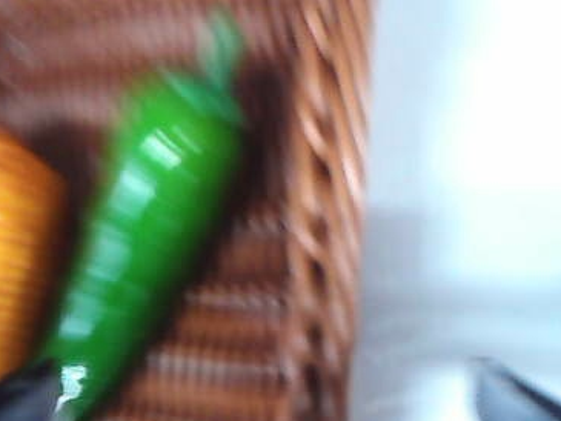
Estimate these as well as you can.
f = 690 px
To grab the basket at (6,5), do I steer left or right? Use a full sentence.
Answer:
To grasp the basket at (6,5), the jaws have to slide left.
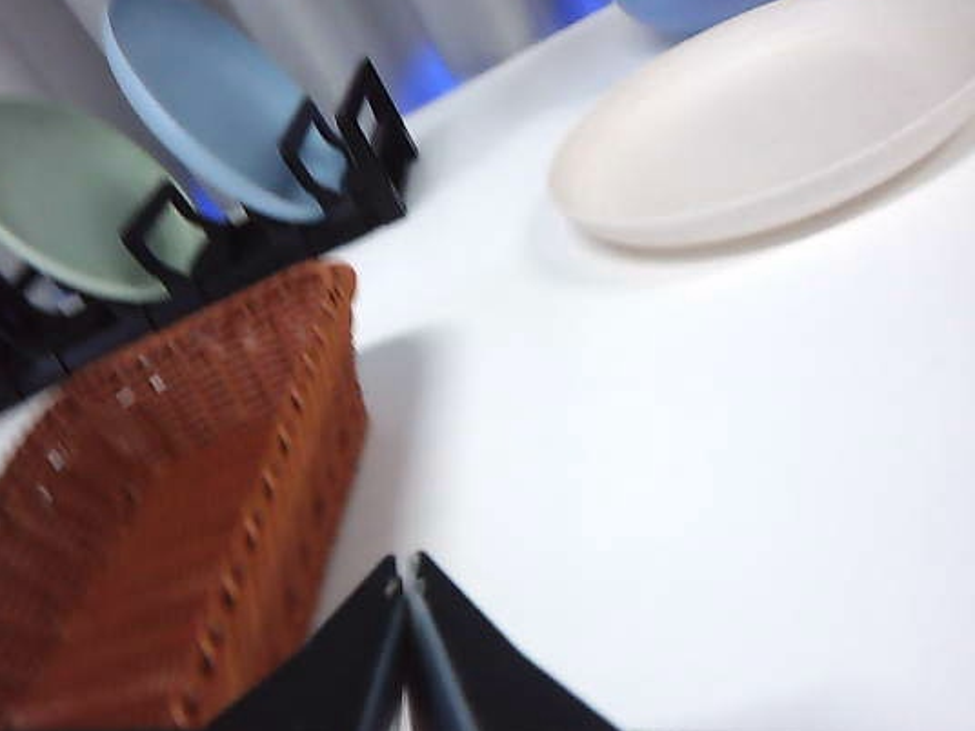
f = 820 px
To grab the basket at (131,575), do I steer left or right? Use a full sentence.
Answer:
To grasp the basket at (131,575), the jaws have to slide left.
